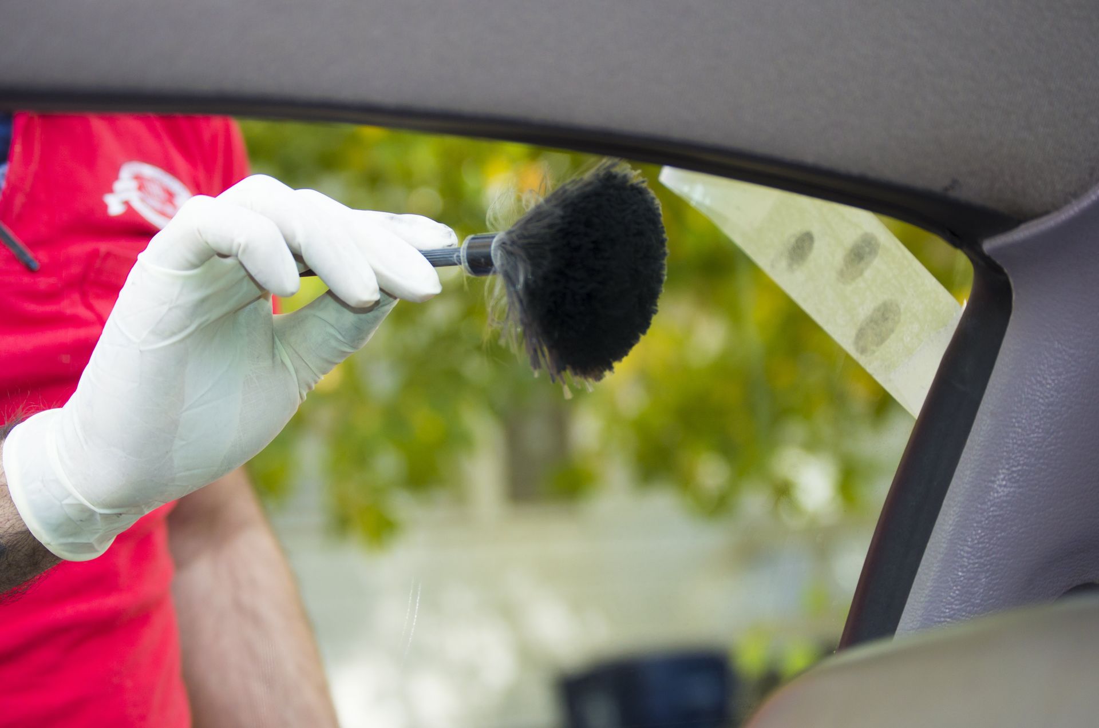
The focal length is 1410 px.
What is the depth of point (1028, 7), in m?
0.500
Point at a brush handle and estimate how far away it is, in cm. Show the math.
Location: (458, 257)
Edges: (300, 273), (491, 253)
Span in pixels = sqrt((491 - 300)^2 + (273 - 253)^2) = 192 px
True span: about 7.5 cm
Depth = focal length * true span / span in pixels = 1410 * 7.5 / 192 = 55.1 cm
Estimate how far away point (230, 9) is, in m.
0.503
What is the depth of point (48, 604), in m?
0.689
